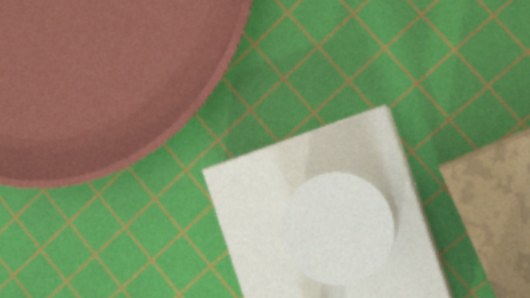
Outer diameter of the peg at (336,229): 2.4 centimetres
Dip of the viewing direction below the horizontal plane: 77 degrees
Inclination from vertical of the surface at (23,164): 66 degrees
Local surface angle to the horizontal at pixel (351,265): 0 degrees
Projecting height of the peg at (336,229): 2.2 centimetres
